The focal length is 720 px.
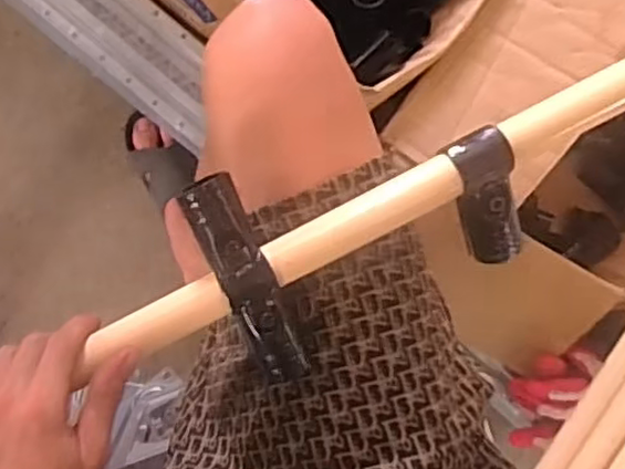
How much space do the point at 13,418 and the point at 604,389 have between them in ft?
1.900

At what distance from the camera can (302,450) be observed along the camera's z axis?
466mm

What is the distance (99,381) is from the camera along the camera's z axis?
1.312 ft

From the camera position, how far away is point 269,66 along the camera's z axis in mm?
460

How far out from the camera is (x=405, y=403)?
459 millimetres

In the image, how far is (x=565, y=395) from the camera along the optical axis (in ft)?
2.548

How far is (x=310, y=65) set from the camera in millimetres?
463

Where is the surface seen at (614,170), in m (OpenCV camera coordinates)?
(0.320, -0.063, 0.862)

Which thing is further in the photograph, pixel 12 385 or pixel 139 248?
pixel 139 248

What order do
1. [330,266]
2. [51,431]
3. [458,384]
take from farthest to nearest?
[458,384] > [330,266] > [51,431]

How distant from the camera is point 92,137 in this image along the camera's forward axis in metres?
0.902

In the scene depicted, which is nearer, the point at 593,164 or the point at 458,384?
the point at 458,384

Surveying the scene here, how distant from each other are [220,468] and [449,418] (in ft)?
0.535

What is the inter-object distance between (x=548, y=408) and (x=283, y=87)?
0.491 meters

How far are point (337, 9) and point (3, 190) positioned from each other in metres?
0.483

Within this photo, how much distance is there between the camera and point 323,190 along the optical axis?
0.453 meters

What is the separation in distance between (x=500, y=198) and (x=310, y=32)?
6.06 inches

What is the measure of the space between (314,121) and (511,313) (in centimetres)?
42.3

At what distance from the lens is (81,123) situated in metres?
0.902

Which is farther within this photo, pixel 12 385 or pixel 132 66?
pixel 132 66

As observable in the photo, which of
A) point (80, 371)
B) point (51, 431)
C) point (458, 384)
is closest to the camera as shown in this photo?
point (51, 431)

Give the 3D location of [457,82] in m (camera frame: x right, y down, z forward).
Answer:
(0.131, -0.140, 0.740)

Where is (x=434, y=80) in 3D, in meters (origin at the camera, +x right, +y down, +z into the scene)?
(0.110, -0.143, 0.742)
